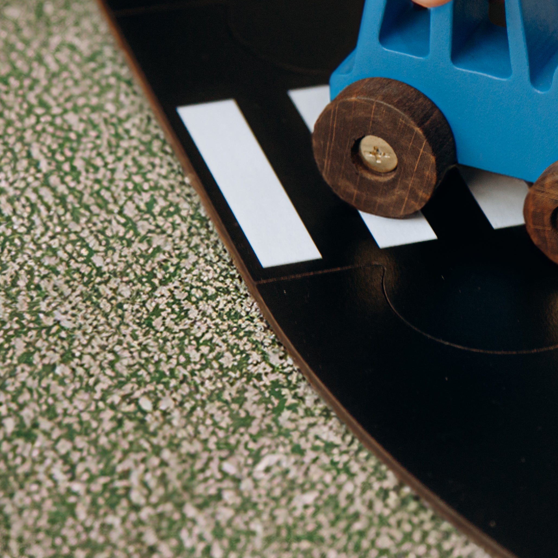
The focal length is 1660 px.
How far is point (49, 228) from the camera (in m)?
0.465
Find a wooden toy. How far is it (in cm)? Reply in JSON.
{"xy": [502, 99], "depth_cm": 43.8}
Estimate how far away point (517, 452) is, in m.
0.408
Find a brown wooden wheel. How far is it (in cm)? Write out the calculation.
Position in the image: (383, 147)
Opposite edges: (329, 103), (435, 189)
Size in pixels = sqrt((435 - 329)^2 + (189 - 103)^2) = 136 px
True size: about 3.6 cm
Depth = focal length * true size / size in pixels = 1660 * 3.6 / 136 = 43.9 cm
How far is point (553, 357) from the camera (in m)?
0.429
